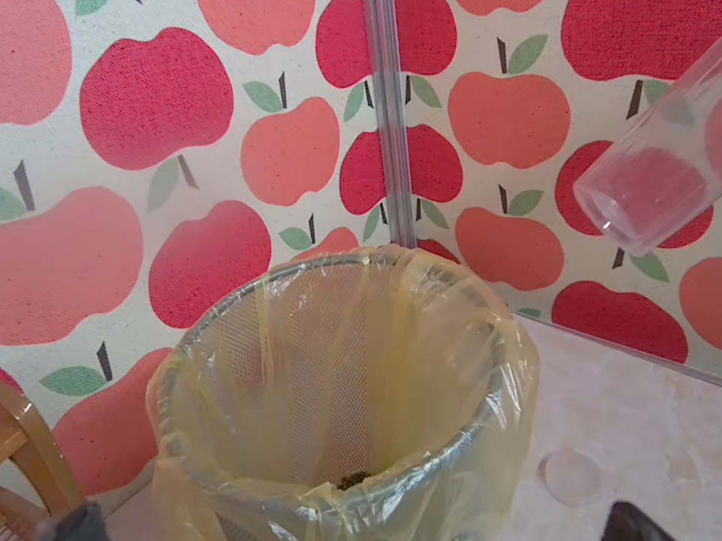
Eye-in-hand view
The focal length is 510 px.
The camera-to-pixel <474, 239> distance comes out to 86.0 cm.
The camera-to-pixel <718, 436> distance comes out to 56.7 cm.
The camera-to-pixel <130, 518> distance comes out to 59.0 cm.
